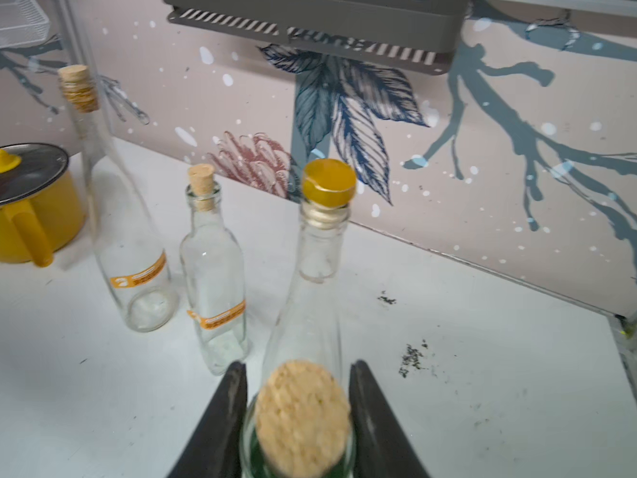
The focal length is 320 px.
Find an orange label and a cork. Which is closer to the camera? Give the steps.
Orange label: at (206, 322), depth ~ 34.7 cm
Cork: at (302, 402), depth ~ 7.4 cm
Compare the depths: 7.4 < 34.7
Answer: cork
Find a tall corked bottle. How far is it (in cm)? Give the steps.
Location: (126, 238)
Endpoints: (60, 68), (158, 327)
Size in the image = sqrt((158 - 60)**2 + (327 - 68)**2) = 277 px
Real size ~ 32.3 cm
Distance from the camera = focal length * real size / size in the image = 320 * 32.3 / 277 = 37.3 cm
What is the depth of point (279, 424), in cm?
7.0
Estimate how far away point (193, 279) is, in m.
0.320
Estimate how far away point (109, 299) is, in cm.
49.0
